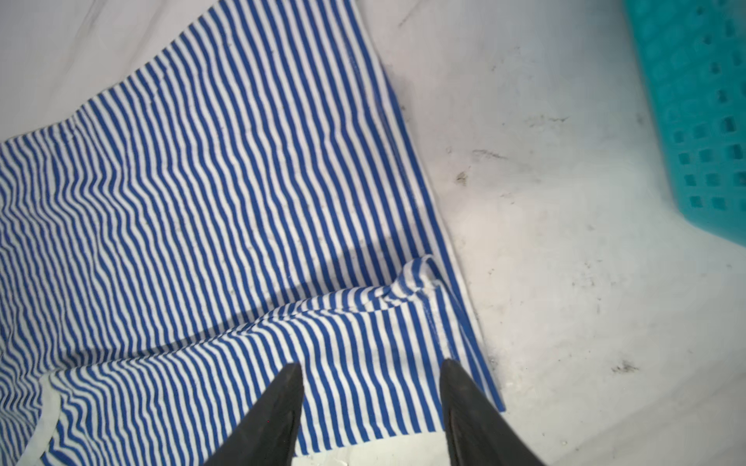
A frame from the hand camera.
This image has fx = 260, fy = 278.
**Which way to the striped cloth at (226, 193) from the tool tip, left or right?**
left

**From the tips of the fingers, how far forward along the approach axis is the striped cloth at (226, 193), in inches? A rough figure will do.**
about 5 in

